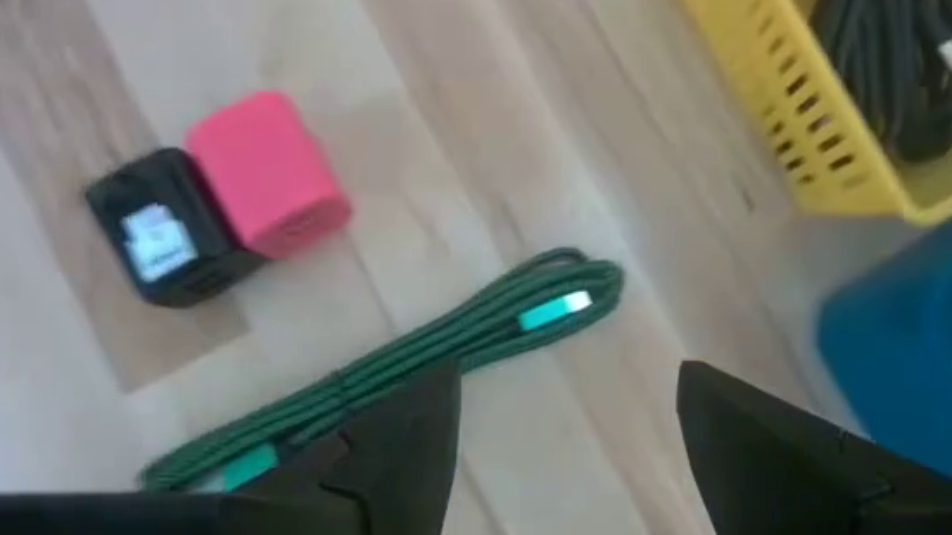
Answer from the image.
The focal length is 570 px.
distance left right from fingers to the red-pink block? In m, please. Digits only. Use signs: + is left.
0.09

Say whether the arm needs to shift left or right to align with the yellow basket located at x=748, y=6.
right

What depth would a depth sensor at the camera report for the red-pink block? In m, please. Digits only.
0.17

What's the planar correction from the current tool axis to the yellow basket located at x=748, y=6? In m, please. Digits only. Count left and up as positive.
-0.06, 0.08

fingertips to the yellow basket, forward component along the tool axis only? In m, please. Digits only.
0.11

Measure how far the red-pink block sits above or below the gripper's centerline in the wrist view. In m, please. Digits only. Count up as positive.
0.04

